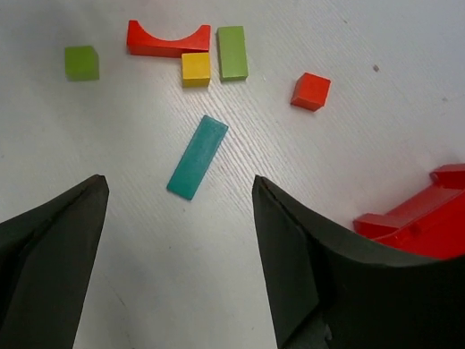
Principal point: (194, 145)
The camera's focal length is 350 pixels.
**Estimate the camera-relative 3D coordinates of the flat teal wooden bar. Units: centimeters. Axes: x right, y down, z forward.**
(0.2, 1.0, 31.9)

